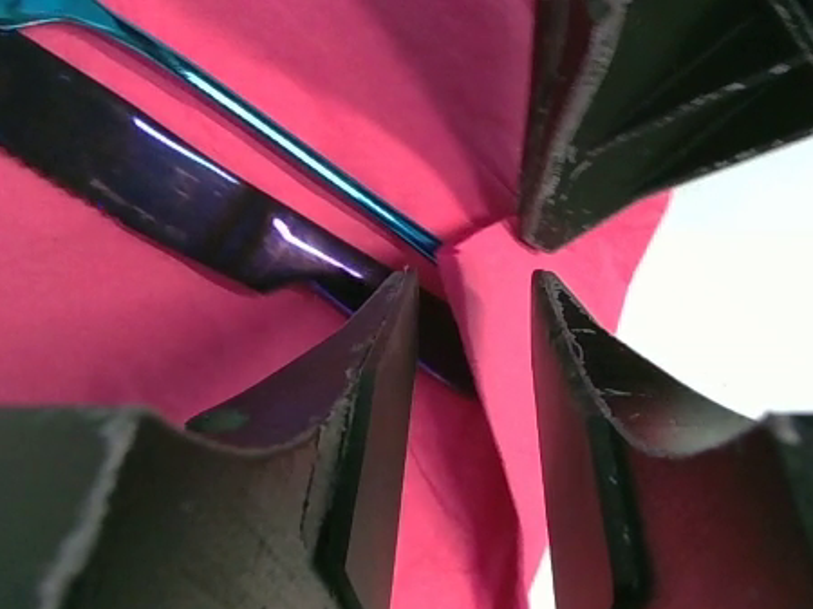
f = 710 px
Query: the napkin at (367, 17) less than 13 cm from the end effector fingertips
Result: yep
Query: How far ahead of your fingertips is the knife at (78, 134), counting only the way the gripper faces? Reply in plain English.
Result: 0.8 cm from the fingertips.
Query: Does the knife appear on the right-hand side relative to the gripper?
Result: nope
